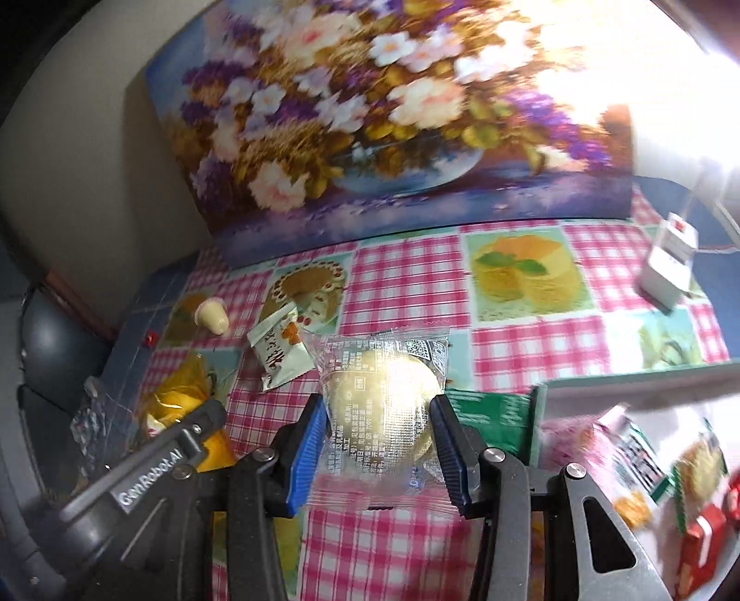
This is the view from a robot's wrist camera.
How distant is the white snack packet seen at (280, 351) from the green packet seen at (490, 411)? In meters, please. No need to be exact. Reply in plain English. The segment joining the green packet seen at (490, 411) and the white snack packet seen at (280, 351) has a length of 0.19 metres.
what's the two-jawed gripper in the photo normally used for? it's used for grabbing and holding things.
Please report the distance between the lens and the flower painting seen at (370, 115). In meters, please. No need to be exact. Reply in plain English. The distance between the camera and the flower painting seen at (370, 115) comes out to 0.24 metres.
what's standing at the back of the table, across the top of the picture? it's a painting of flowers in a bowl-like vase.
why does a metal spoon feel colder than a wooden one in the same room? metal conducts heat away from your hand faster than wood does.
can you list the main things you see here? gripper, wrapped snacks, open box, checked tablecloth, flower painting
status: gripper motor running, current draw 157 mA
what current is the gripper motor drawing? 157 mA
